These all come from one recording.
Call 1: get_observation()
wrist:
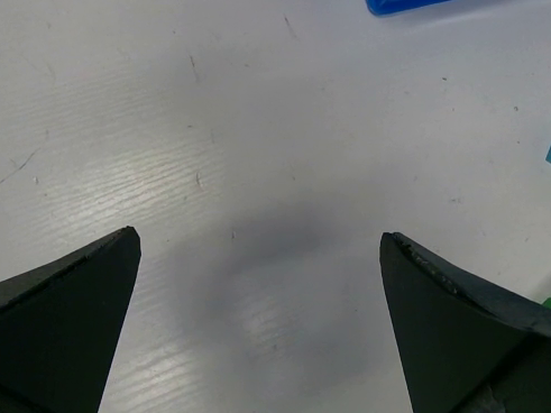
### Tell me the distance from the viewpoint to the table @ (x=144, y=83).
25.3cm

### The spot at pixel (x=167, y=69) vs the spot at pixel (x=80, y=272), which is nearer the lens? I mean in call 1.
The spot at pixel (x=80, y=272)

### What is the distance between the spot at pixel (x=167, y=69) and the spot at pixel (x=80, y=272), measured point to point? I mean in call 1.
17.7cm

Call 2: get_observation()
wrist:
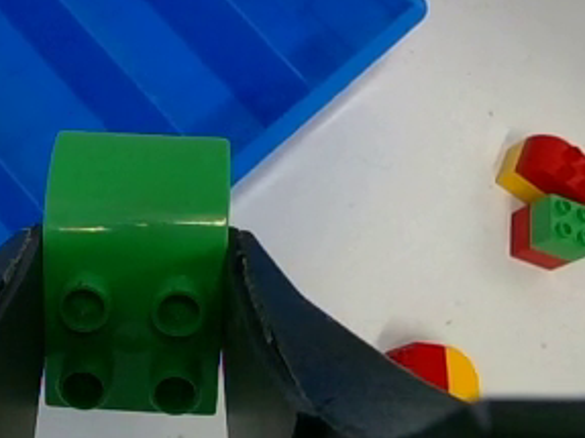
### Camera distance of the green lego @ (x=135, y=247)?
13.2cm

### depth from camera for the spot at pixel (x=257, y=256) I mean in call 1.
26.3cm

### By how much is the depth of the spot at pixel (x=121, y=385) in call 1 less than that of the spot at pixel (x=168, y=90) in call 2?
22.2cm

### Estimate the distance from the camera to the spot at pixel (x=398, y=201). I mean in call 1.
27.6cm

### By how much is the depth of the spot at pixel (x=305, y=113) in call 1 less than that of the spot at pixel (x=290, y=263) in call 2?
20.7cm

